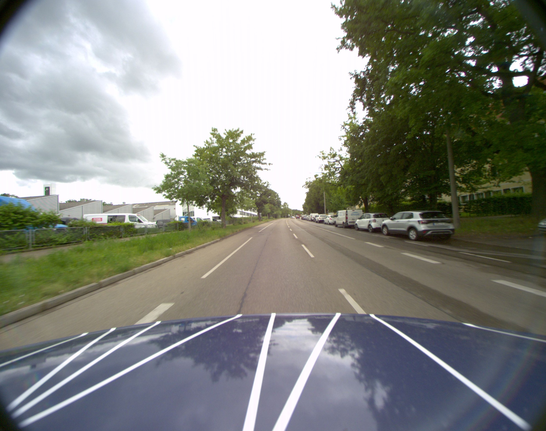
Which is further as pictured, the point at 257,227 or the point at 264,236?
the point at 257,227

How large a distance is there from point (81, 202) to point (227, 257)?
63.0 metres

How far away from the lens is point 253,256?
824 centimetres

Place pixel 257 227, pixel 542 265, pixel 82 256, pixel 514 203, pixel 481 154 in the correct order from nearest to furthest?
1. pixel 542 265
2. pixel 82 256
3. pixel 481 154
4. pixel 514 203
5. pixel 257 227

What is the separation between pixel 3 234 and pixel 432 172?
2561 cm

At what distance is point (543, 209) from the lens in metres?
10.5

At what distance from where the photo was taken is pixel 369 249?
9147mm

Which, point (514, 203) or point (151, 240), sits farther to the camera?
point (514, 203)

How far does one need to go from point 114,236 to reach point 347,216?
19404 mm

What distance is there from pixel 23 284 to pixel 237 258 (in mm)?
5514

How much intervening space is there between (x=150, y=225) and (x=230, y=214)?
93.1 feet

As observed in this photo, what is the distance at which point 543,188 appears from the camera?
10.5 meters

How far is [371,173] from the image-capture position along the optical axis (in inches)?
673

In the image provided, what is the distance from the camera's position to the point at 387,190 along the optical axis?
1762cm

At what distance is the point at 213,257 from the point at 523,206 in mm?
23804

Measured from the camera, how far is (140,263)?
653cm

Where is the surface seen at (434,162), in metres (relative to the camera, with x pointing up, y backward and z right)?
(4.40, -15.44, 12.89)

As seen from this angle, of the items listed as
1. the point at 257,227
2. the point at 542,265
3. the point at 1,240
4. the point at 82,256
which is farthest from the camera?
the point at 257,227

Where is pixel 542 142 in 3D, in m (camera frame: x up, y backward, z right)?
(3.16, -8.04, 11.27)

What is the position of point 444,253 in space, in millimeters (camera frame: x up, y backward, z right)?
(-1433, -7719, 6853)

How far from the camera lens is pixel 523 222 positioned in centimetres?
1077

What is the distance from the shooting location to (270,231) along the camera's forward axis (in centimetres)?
1988

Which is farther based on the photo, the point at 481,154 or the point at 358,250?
the point at 481,154
